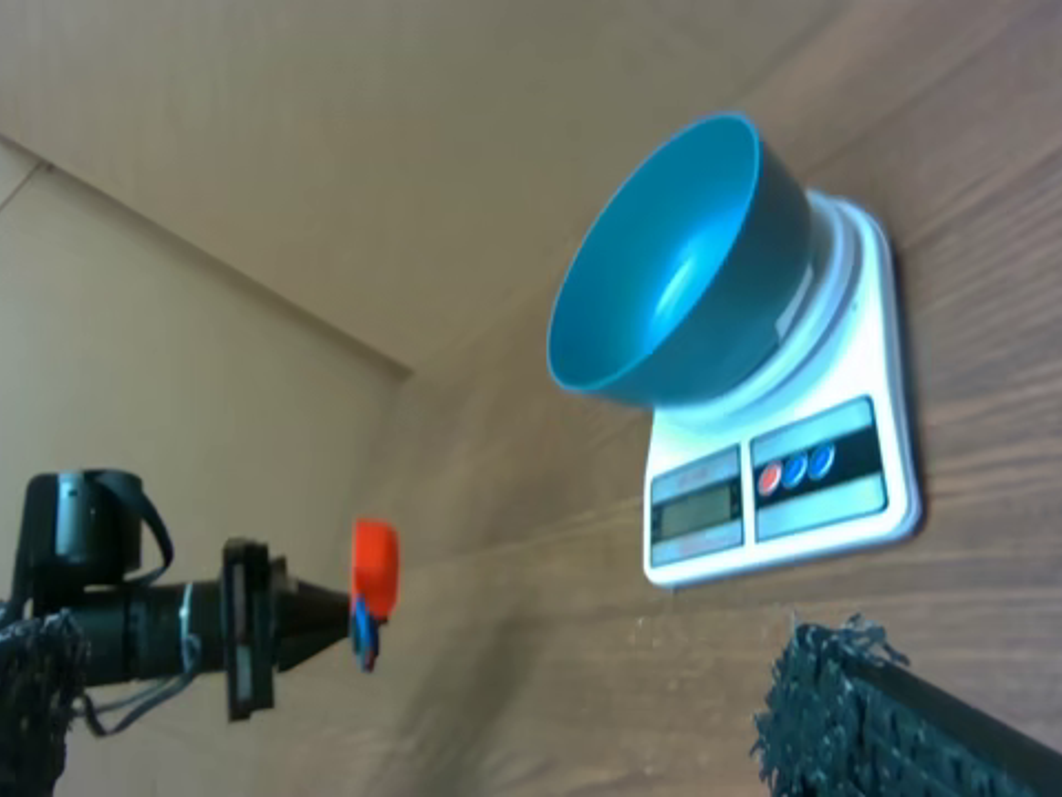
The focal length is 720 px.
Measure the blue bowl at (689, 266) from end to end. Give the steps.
Actual size ≈ 15.3 cm
Opposite edges: (636, 403), (744, 117)
Size in pixels = √((744 - 636)² + (403 - 117)²) = 306 px
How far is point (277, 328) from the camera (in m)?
1.100
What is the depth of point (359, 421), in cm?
111.9
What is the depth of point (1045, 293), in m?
0.288
